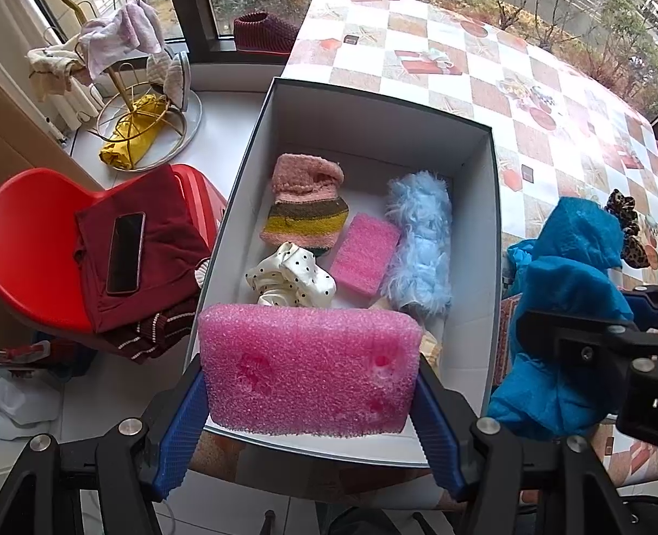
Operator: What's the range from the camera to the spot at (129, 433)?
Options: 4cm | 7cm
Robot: 7cm
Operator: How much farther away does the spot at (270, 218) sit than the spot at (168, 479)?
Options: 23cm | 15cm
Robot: 23cm
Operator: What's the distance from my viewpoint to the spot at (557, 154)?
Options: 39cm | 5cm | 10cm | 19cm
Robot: 39cm
